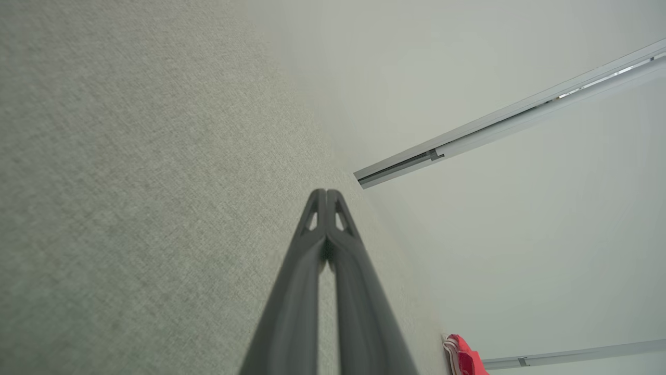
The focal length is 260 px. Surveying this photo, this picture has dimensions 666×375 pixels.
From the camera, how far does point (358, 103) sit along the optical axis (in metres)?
0.687

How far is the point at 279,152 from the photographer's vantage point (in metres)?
0.263

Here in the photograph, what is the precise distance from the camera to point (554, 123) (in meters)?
0.629

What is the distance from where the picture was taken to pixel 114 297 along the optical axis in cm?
11.3

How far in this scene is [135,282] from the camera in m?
0.122

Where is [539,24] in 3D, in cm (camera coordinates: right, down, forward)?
(44.6, -32.9, 53.6)

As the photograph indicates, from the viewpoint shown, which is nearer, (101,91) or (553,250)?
(101,91)

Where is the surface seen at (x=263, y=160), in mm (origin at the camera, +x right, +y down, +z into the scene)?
(-65, -14, 237)

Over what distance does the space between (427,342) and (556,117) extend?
2.026ft

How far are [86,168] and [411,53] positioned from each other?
25.31 inches

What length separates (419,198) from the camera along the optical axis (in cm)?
80.3

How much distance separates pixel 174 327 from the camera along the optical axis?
0.419 feet

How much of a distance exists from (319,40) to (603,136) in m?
0.756

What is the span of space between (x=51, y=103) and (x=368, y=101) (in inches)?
24.71

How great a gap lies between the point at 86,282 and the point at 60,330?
0.79 inches

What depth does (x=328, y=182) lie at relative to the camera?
335 millimetres

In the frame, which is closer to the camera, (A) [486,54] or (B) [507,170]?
(A) [486,54]

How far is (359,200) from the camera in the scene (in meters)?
0.406

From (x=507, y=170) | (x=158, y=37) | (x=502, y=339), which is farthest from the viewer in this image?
(x=502, y=339)

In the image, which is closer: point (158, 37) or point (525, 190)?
point (158, 37)

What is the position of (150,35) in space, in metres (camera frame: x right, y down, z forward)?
(-0.138, -0.105, 0.186)

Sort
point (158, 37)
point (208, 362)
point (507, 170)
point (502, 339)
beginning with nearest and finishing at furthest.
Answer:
point (208, 362)
point (158, 37)
point (507, 170)
point (502, 339)

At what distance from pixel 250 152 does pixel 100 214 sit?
120 mm
